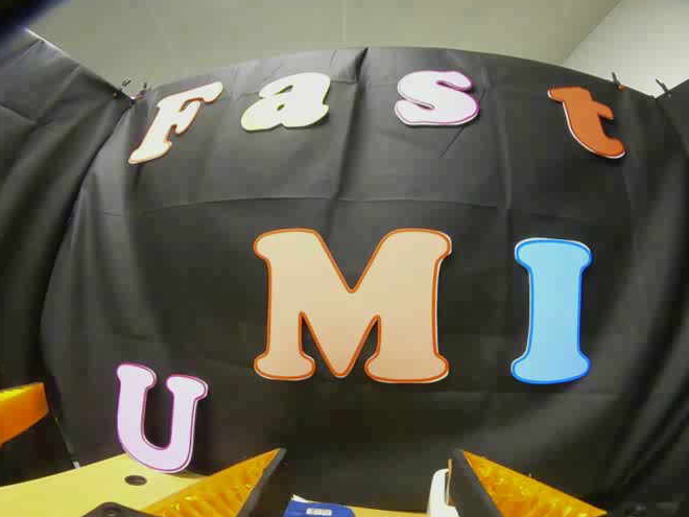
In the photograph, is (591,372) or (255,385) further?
(255,385)

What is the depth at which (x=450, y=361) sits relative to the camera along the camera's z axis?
1.784 feet

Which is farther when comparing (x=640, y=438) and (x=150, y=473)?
(x=150, y=473)

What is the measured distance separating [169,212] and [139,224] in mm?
94

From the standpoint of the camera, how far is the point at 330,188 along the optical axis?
26.65 inches

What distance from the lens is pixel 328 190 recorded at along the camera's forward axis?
677 mm

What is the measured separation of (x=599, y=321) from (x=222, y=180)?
86.4 cm

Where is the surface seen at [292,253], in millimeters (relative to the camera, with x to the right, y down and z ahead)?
(-102, -13, 657)

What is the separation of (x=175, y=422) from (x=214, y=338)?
250mm

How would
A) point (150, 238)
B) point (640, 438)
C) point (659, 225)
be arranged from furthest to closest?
1. point (150, 238)
2. point (659, 225)
3. point (640, 438)

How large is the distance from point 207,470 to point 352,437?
15.97 inches

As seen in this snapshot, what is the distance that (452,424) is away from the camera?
51.4 cm

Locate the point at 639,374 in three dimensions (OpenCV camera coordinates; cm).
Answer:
(58.5, 23.5, 43.2)

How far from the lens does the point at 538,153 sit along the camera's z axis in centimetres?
59.3

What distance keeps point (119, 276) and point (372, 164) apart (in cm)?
67.0

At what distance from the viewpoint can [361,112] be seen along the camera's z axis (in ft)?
2.336

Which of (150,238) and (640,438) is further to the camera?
(150,238)

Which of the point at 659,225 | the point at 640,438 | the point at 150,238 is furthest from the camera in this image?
the point at 150,238

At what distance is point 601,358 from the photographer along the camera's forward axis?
46.5 centimetres

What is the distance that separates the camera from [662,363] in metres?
0.418

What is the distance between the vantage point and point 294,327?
0.622 meters

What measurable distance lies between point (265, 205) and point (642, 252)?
32.00 inches

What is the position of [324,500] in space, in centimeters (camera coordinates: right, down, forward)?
(-6.2, 57.6, 53.5)
